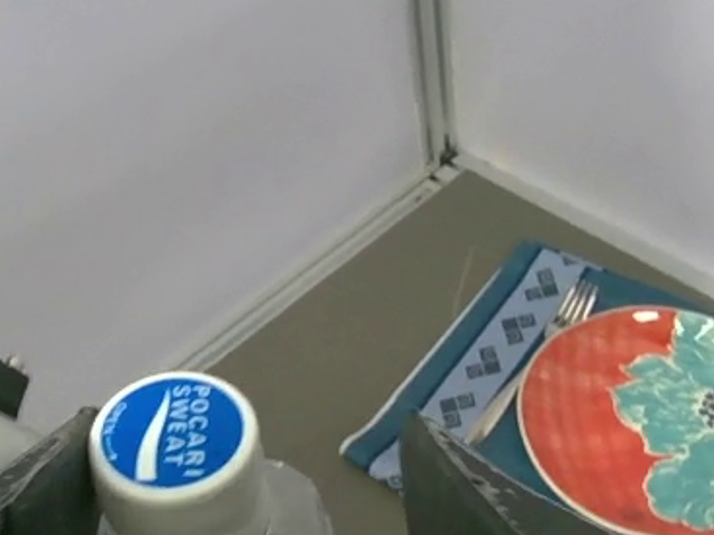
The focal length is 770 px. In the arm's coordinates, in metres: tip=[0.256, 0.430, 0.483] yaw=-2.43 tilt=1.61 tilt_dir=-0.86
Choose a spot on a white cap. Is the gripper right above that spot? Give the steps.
White cap: pixel (172, 442)
Spot straight below the gripper: (255, 430)
Error right in the image ~ -0.010 m
Error up in the image ~ -0.013 m
Image right, in the arm's axes = (cos(yaw), sin(yaw)) = (cos(-2.43), sin(-2.43)) = (-0.757, -0.653)
Image up, in the arm's axes = (-sin(yaw), cos(yaw)) = (0.653, -0.757)
Move = error right * image right + error up * image up = -0.010 * (-0.757, -0.653) + (-0.013) * (0.653, -0.757) = (-0.001, 0.016) m
Goal = tip + move = (0.256, 0.430) + (-0.001, 0.016) = (0.255, 0.446) m
Length of the move = sqrt((-0.001)**2 + 0.016**2) = 0.016 m
Lined up (within 0.02 m)? 0.016 < 0.02, so yes
